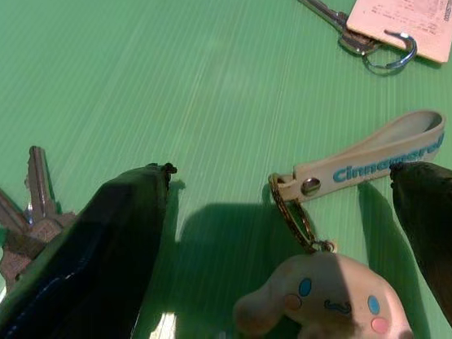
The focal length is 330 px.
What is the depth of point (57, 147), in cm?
11.7
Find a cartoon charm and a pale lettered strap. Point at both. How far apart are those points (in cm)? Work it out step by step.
Cartoon charm: pixel (318, 303), depth: about 8.3 cm
Pale lettered strap: pixel (375, 156), depth: about 11.4 cm
Gap across the image: about 4.4 cm
Depth gap = 11.4 - 8.3 = 3.1 cm
Distance = sqrt(gap across the image^2 + depth gap^2) = sqrt(4.4^2 + 3.1^2) = 5.4 cm
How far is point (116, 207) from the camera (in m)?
0.069
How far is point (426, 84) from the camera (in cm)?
14.0
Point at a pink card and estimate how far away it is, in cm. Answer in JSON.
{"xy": [409, 1], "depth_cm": 15.8}
